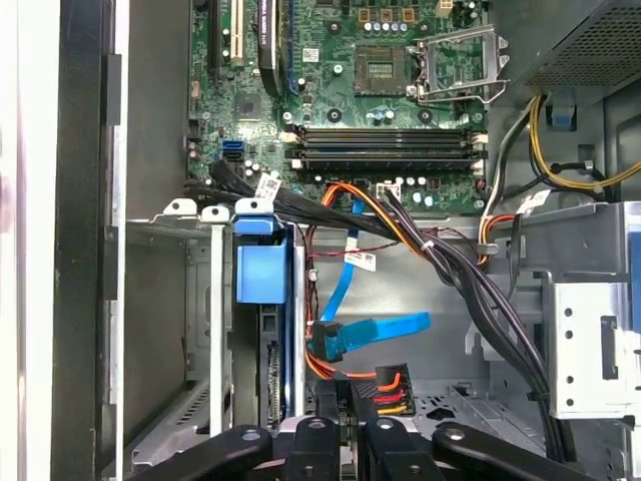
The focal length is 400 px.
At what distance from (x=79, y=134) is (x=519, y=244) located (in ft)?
0.829

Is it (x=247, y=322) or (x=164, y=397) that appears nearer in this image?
(x=247, y=322)

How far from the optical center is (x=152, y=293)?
0.254m

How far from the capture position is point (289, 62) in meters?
0.310

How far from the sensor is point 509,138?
318 millimetres

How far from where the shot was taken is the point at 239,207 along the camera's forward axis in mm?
180

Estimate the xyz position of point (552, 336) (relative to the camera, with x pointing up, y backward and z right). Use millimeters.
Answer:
(-42, -180, 107)

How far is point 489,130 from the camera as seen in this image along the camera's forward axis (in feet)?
1.102

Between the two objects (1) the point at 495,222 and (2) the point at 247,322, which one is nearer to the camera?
(2) the point at 247,322

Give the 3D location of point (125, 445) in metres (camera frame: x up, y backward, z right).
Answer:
(-0.098, -0.193, -0.095)

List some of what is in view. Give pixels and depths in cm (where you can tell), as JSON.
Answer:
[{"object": "disk", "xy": [275, 342], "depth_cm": 18.6}, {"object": "blue flat data cable", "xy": [376, 329]}, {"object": "green motherboard", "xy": [351, 70], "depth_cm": 32.7}]

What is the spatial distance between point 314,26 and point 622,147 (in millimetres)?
270

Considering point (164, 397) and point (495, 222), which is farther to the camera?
point (495, 222)

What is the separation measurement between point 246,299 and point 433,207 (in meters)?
0.200

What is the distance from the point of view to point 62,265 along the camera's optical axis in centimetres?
16.4

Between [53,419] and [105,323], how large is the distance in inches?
1.69

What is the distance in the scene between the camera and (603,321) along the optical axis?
176 mm

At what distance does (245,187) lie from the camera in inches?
10.23
